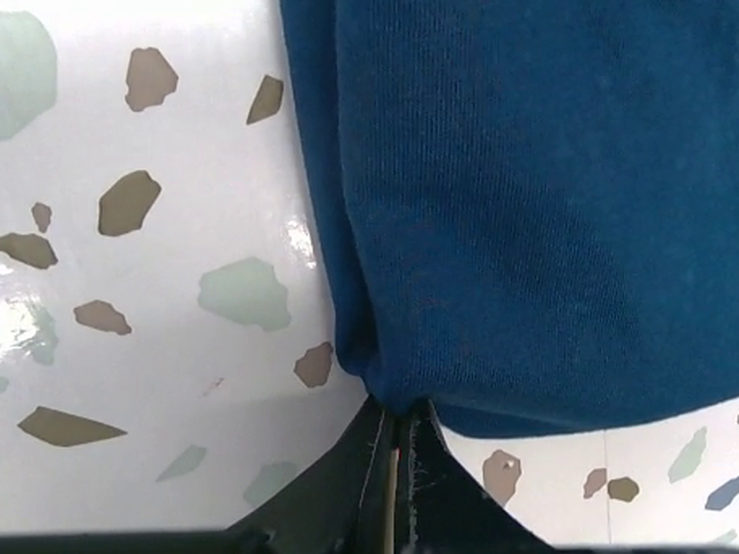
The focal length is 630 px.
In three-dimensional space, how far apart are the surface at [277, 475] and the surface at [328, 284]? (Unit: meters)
0.048
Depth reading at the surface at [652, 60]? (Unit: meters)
0.137
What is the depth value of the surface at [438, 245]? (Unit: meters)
0.135
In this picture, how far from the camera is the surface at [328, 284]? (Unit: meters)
0.139
